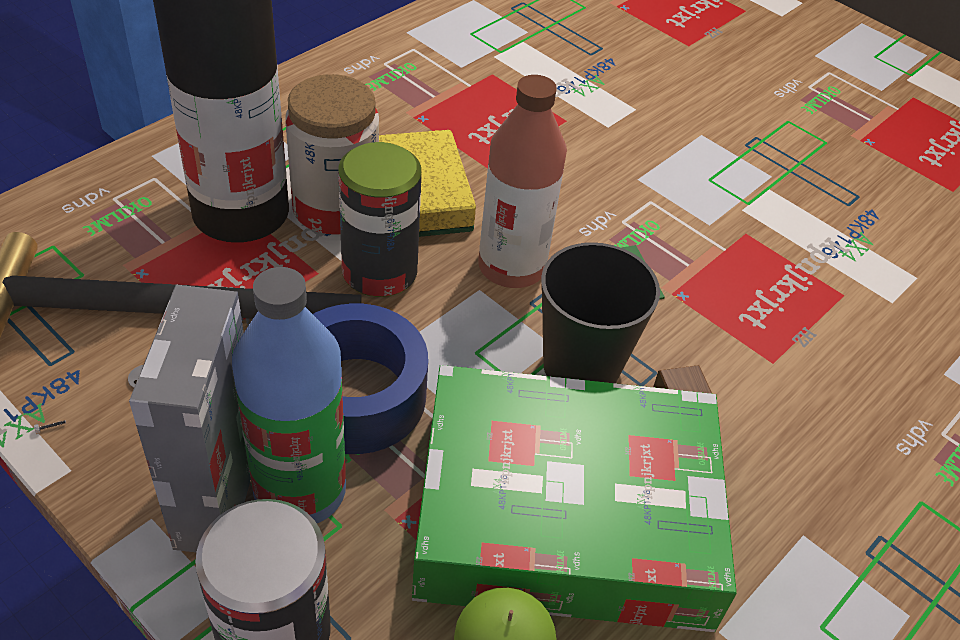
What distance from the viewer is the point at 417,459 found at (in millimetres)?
776

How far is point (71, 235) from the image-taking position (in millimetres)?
906

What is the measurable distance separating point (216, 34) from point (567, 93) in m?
0.451

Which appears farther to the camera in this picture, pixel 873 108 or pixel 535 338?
pixel 873 108

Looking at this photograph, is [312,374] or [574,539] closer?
[312,374]

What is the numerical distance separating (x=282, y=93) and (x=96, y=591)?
0.878 m

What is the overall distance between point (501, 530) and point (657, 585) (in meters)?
0.106

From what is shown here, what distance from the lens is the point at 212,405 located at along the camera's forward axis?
2.023ft

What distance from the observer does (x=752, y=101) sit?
111.9 centimetres

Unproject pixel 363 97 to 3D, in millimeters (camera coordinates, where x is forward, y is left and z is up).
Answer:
(865, 98, 188)

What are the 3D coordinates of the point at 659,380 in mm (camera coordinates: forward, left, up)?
(810, -142, -48)

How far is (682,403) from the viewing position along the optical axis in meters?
0.757

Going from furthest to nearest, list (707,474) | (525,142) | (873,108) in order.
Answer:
1. (873,108)
2. (525,142)
3. (707,474)

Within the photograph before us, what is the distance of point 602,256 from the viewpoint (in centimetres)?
81.0

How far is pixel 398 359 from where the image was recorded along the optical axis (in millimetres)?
809

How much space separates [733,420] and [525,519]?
0.230 meters

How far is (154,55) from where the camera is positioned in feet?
6.510
